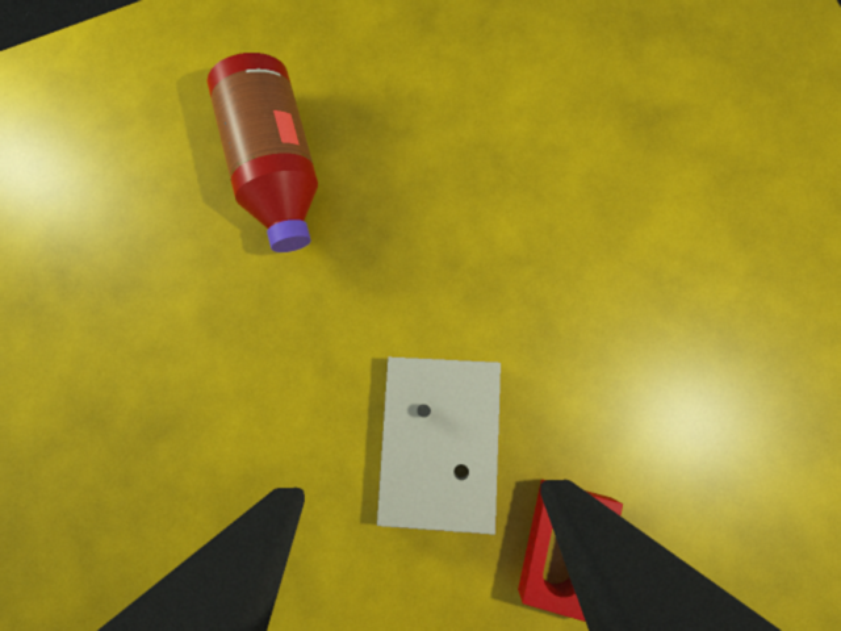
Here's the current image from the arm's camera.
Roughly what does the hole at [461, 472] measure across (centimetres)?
1

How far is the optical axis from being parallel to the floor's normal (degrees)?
11

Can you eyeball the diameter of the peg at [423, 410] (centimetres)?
1

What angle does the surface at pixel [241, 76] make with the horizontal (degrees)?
3

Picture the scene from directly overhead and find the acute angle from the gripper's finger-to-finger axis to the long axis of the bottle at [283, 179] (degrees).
75

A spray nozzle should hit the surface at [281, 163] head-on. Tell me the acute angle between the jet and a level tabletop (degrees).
63

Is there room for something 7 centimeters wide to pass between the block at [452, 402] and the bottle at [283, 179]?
Yes

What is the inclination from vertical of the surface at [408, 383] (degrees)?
90

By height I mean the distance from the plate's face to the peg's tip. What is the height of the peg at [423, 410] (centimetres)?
1

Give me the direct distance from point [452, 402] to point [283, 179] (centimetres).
20

